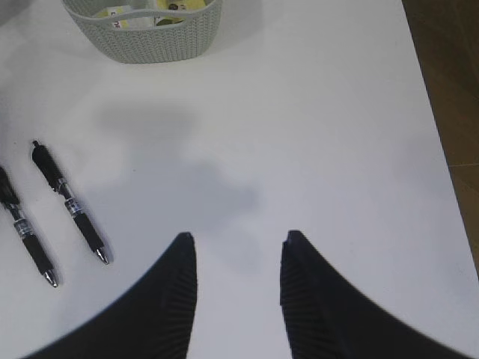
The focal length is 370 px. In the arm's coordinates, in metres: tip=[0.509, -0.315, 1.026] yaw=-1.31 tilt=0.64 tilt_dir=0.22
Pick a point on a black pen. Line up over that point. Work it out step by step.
Black pen: pixel (42, 157)
Going straight down, the gripper lands at: (225, 243)
Gap right in the image: about -0.182 m
Gap up in the image: about 0.087 m
Image right, in the arm's axes = (cos(yaw), sin(yaw)) = (cos(-1.31), sin(-1.31)) = (0.258, -0.966)
Image up, in the arm's axes = (-sin(yaw), cos(yaw)) = (0.966, 0.258)
Move = gap right * image right + gap up * image up = -0.182 * (0.258, -0.966) + 0.087 * (0.966, 0.258) = (0.037, 0.198) m
New position = tip + move = (0.509, -0.315) + (0.037, 0.198) = (0.546, -0.117) m
Distance to move = sqrt(0.037^2 + 0.198^2) = 0.201 m
Already lined up (within 0.02 m)? 0.201 >= 0.02, so no
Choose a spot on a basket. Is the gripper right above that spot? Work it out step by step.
Basket: pixel (183, 40)
Going straight down, the gripper lands at: (225, 243)
Gap right in the image: about -0.042 m
Gap up in the image: about 0.200 m
Image right, in the arm's axes = (cos(yaw), sin(yaw)) = (cos(-1.31), sin(-1.31)) = (0.258, -0.966)
Image up, in the arm's axes = (-sin(yaw), cos(yaw)) = (0.966, 0.258)
Move = gap right * image right + gap up * image up = -0.042 * (0.258, -0.966) + 0.200 * (0.966, 0.258) = (0.182, 0.092) m
New position = tip + move = (0.509, -0.315) + (0.182, 0.092) = (0.691, -0.223) m
Distance to move = sqrt(0.182^2 + 0.092^2) = 0.204 m
Lined up (within 0.02 m)? 0.204 >= 0.02, so no
